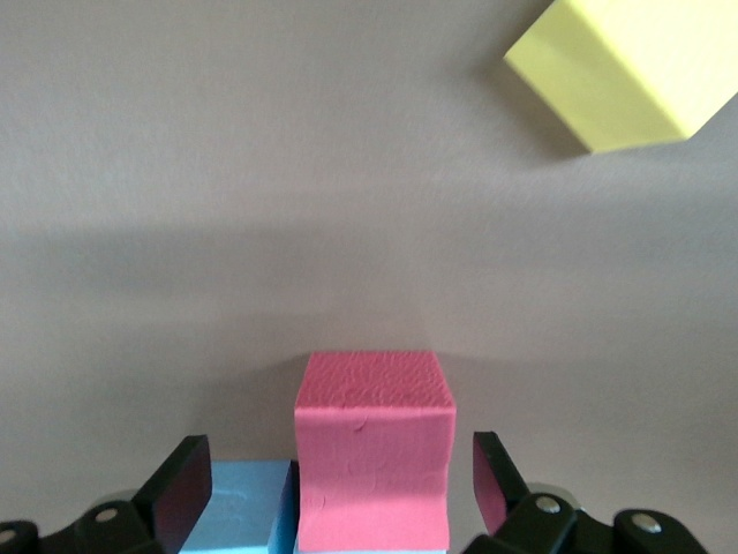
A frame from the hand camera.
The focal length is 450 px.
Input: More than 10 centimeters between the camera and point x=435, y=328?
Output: yep
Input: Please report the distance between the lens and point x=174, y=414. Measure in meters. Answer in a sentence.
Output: Along the camera's viewing axis, point x=174, y=414 is 0.222 meters out.
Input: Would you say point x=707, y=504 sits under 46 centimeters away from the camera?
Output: yep
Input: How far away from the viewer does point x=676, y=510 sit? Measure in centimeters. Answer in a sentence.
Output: From where the picture was taken, point x=676, y=510 is about 23.3 centimeters away.
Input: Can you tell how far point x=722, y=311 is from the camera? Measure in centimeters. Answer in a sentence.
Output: The range from the camera to point x=722, y=311 is 21.4 centimeters.
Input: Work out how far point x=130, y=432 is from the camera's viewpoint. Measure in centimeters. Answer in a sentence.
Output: Point x=130, y=432 appears at a camera distance of 22.3 centimeters.
